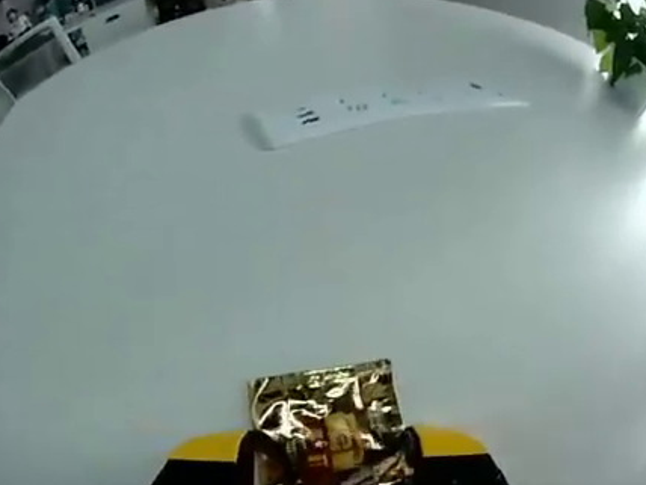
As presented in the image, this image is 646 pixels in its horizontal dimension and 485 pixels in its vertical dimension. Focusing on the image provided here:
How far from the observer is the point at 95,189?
0.670 ft

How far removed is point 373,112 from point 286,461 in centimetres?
24.8

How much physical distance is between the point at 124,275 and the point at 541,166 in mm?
319

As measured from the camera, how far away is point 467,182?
202 millimetres

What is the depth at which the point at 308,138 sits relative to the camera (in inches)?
8.86

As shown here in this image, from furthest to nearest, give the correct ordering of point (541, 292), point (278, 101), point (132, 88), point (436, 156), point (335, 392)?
point (132, 88), point (278, 101), point (436, 156), point (541, 292), point (335, 392)

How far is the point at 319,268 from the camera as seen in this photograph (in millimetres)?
161

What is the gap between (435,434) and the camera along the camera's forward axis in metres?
0.085

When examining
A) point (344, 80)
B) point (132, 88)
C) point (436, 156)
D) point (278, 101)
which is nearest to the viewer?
point (436, 156)

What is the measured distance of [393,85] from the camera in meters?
0.281

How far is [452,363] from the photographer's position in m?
0.132

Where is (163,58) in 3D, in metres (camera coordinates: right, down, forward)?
(-0.225, -0.278, 0.368)

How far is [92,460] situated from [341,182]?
213 millimetres

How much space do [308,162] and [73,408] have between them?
20.7 cm

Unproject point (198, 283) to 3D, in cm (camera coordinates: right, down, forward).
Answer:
(-6.5, 2.0, 15.6)

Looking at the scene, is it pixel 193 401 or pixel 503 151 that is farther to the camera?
pixel 503 151

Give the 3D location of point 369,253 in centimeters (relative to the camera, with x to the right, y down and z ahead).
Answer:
(2.4, 0.5, 16.7)

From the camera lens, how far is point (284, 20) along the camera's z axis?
0.439 m

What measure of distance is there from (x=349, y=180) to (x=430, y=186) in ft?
0.174

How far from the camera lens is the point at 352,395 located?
112 millimetres

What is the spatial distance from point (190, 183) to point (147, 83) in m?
0.232

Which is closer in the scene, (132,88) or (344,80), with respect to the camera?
(344,80)
